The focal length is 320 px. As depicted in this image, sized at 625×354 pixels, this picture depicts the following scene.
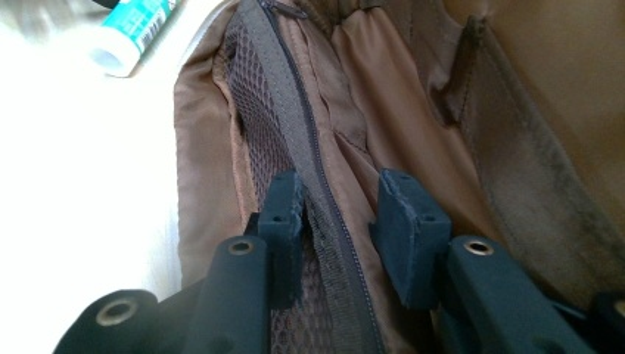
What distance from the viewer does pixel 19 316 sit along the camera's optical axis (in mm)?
132

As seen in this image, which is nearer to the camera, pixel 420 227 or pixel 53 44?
pixel 420 227

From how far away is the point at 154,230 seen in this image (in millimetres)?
146

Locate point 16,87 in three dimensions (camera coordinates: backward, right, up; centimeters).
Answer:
(-20.2, -18.7, 5.6)

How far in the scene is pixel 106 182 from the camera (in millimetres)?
161

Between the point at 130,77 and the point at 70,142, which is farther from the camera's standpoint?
the point at 130,77

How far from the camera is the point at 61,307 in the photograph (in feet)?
0.43

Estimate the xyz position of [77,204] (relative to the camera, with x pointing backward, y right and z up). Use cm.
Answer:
(-15.6, -11.5, -1.4)

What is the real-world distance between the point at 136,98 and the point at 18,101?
0.08 m

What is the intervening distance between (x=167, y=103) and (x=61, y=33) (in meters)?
0.12

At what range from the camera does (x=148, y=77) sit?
19.6cm

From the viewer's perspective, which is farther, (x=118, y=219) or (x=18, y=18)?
(x=18, y=18)

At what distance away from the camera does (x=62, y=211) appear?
0.15 m

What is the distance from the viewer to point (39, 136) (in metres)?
0.18

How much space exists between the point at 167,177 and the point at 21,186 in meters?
0.08

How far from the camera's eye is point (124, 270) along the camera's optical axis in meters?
0.14

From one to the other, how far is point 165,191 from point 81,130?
72mm
